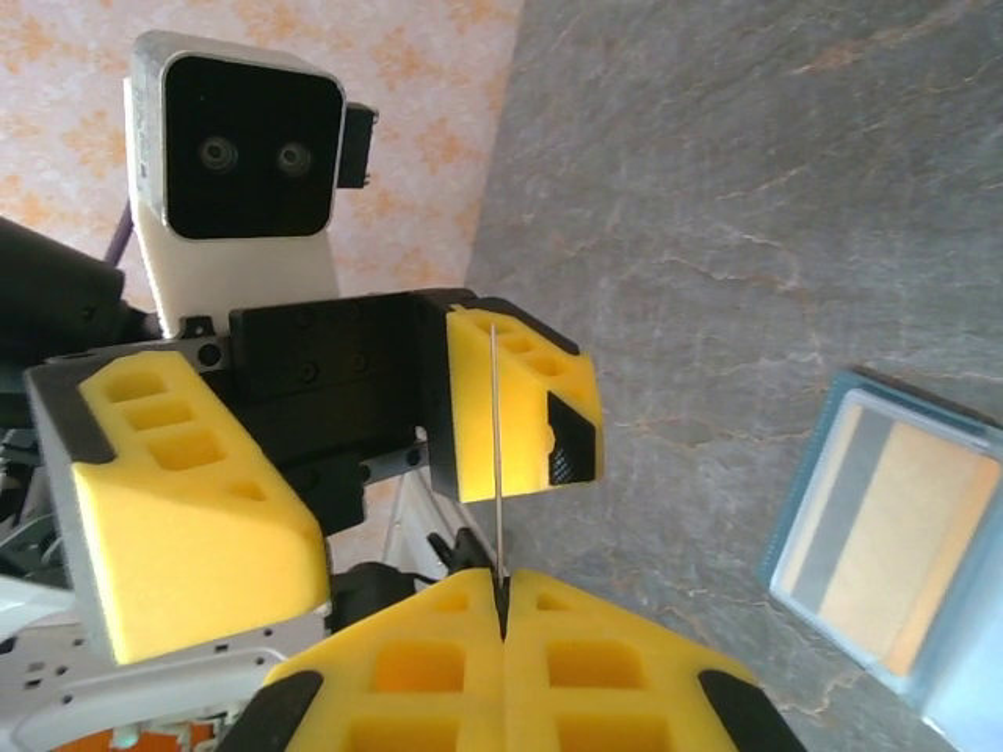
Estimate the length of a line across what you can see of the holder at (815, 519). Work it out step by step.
Actual size ~ 11.3 cm
Edge pixels: (882, 379), (882, 683)
Size in the image = 683 - 379 = 304 px
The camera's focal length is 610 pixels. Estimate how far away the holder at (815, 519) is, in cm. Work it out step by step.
Distance from the camera = focal length * actual size / size in the image = 610 * 11.3 / 304 = 22.7 cm
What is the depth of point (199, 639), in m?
0.092
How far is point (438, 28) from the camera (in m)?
0.617
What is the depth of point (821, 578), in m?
0.245
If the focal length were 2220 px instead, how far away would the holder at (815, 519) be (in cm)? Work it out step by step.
Distance from the camera = focal length * actual size / size in the image = 2220 * 11.3 / 304 = 82.5 cm
